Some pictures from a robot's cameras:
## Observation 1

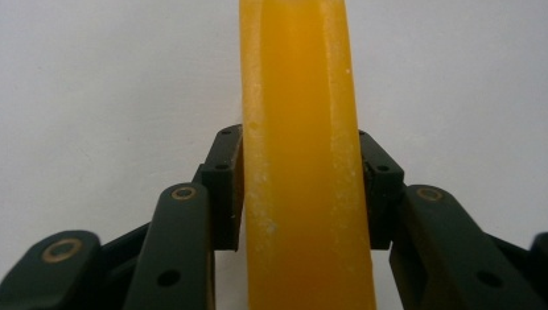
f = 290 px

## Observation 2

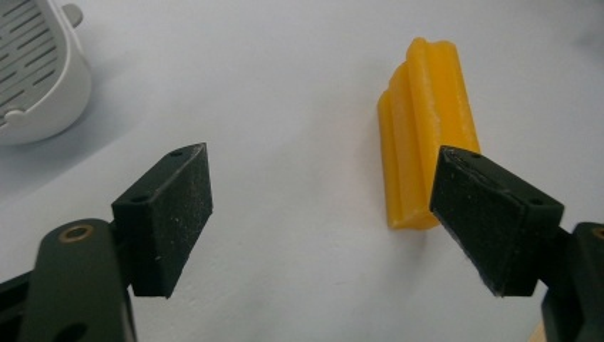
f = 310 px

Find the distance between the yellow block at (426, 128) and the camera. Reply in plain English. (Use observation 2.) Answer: Seen from the camera, the yellow block at (426, 128) lies at a depth of 6.7 inches.
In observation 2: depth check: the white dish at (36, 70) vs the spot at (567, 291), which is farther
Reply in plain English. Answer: Between the white dish at (36, 70) and the spot at (567, 291), the greater distance from the camera belongs to the white dish at (36, 70).
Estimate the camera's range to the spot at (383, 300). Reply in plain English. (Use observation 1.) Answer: Relative to the camera, the spot at (383, 300) sits at a depth of 5.1 inches.
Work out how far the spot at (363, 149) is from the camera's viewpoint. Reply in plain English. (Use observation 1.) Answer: The distance from the camera to the spot at (363, 149) comes out to 3.6 inches.
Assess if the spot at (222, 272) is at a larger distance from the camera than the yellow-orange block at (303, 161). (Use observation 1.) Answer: yes
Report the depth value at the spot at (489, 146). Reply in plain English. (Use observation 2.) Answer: The distance from the camera to the spot at (489, 146) is 9.8 inches.
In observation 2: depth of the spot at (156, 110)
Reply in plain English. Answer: The range from the camera to the spot at (156, 110) is 9.0 inches.
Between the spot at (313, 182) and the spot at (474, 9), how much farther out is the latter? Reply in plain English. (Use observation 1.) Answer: Measured from the camera, the spot at (474, 9) sits behind the spot at (313, 182) by 3.2 inches.
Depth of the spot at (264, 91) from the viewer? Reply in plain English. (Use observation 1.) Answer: The spot at (264, 91) lies at roughly 3.3 inches from the camera.
